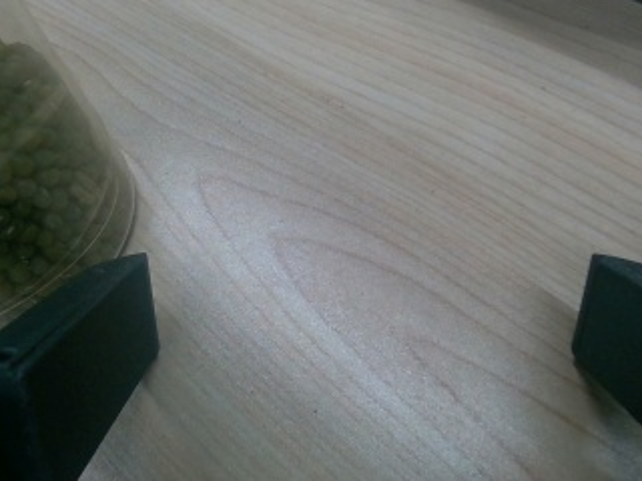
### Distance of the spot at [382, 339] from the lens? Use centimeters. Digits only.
10.3

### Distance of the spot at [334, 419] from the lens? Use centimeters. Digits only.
9.5

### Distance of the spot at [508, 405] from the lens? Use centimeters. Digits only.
9.6

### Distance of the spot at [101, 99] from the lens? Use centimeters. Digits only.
14.3

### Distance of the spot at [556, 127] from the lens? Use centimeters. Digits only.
13.2

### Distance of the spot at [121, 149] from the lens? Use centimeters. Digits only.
13.2

